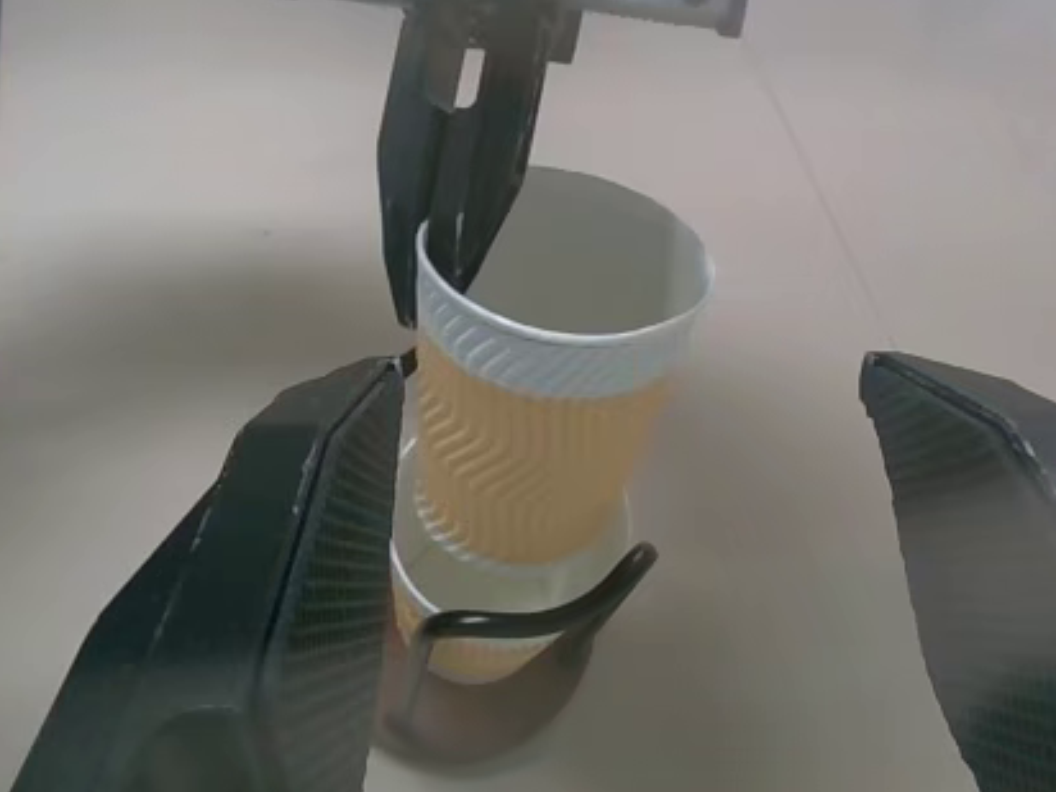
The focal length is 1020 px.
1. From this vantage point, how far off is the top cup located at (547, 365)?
Depth: 0.214 m.
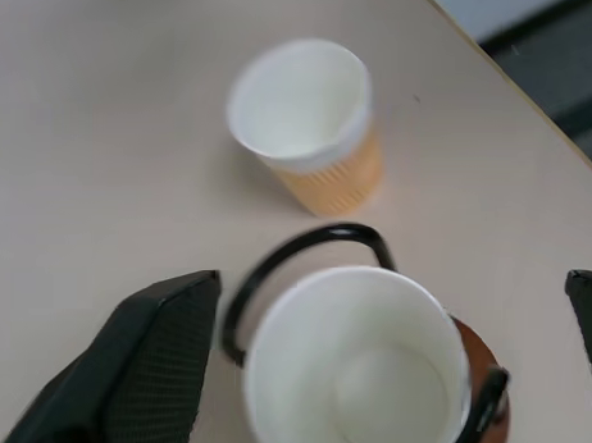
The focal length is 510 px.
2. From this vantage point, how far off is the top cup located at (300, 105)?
Depth: 0.263 m.
